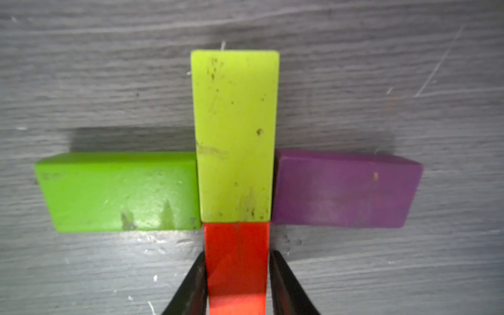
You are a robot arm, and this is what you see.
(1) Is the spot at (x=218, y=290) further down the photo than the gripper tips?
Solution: Yes.
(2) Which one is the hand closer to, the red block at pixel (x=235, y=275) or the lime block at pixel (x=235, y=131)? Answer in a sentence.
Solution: The red block sits closer.
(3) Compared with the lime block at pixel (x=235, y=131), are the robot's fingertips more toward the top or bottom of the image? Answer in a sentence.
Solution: The robot's fingertips are nearer the bottom of the image than the lime block at pixel (x=235, y=131).
